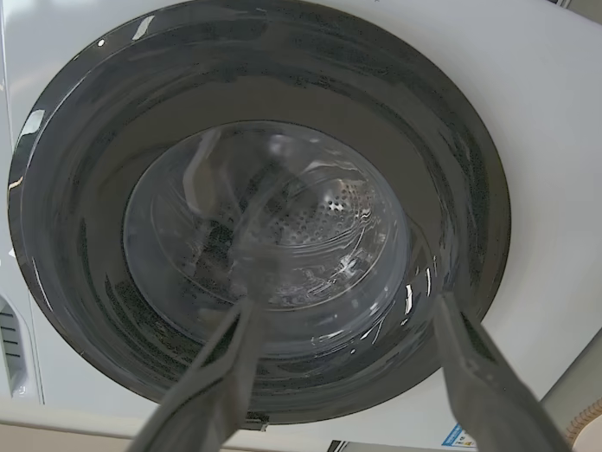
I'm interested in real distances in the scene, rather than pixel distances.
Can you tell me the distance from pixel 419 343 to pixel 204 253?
0.271 metres

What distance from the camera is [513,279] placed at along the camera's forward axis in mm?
472

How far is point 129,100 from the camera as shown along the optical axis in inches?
14.81

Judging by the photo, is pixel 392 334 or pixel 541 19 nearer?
pixel 541 19

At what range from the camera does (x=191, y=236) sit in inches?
19.42

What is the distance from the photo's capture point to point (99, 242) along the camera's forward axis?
44.8 centimetres

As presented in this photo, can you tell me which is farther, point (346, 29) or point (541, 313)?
point (541, 313)

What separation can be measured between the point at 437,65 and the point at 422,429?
47.6 centimetres

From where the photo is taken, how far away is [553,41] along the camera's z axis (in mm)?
354

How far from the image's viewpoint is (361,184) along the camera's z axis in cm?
45.5

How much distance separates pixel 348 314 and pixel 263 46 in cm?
31.9

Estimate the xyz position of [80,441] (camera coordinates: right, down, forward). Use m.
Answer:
(-0.709, 0.690, 1.367)

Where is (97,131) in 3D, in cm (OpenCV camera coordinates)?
(-17.1, -7.9, 38.7)

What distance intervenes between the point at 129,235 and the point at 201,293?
11.5 cm

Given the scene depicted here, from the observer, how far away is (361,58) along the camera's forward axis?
35.4 cm

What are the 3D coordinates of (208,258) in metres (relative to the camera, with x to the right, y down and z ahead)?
(-0.108, 0.039, 0.514)

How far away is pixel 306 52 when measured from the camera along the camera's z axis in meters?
0.354

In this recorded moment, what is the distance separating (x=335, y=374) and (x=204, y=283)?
0.675 feet

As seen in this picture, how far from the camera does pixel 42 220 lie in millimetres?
420

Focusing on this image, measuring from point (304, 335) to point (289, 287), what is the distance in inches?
2.81
